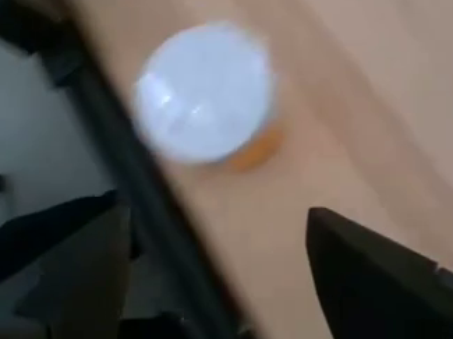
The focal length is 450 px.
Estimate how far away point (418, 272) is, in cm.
7.1
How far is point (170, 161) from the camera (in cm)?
21.2
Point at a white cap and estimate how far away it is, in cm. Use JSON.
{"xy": [204, 88], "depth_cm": 14.1}
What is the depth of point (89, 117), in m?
0.22
